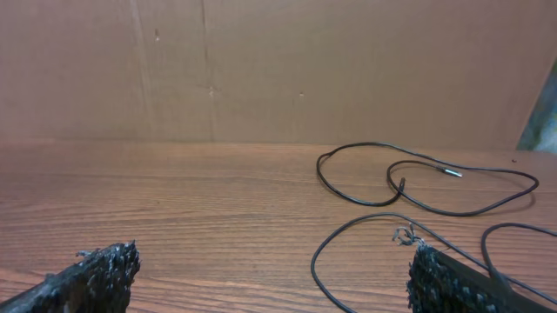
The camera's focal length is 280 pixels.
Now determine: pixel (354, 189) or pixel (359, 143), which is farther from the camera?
pixel (359, 143)
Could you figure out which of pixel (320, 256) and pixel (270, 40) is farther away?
pixel (270, 40)
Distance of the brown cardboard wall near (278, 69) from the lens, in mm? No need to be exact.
568 millimetres
